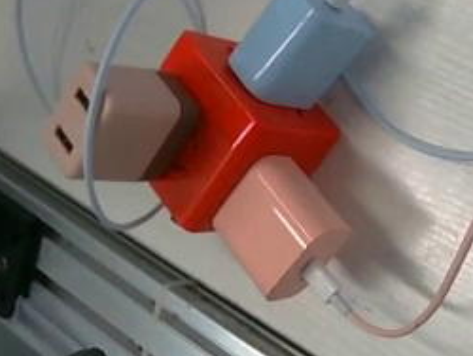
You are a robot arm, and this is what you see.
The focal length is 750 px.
Compared with the red socket cube at x=231, y=129, the blue charger at x=303, y=35 sits to the right in the photo.
In the frame, the blue charger at x=303, y=35 relative to the tan adapter is on the right.
Vertical direction of the red socket cube at x=231, y=129 from the blue charger at x=303, y=35 in the frame: down
The blue charger at x=303, y=35 is the target; the vertical direction the pink charger at x=280, y=228 needs to travel in the image is up.
